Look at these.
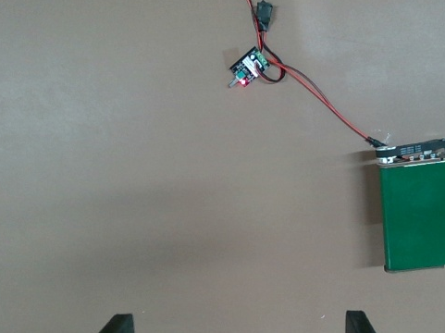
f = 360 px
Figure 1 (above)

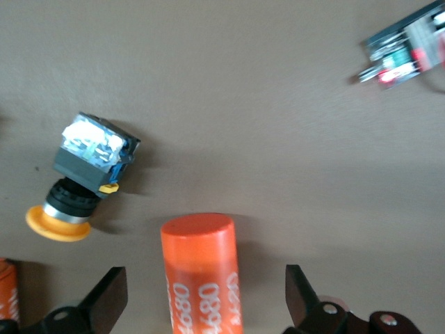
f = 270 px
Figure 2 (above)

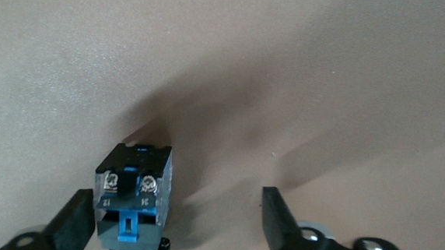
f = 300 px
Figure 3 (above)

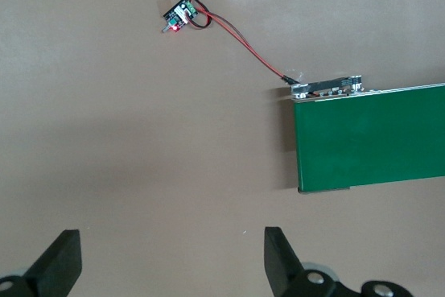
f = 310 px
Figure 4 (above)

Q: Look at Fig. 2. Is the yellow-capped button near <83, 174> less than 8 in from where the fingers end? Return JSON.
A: {"estimate": true}
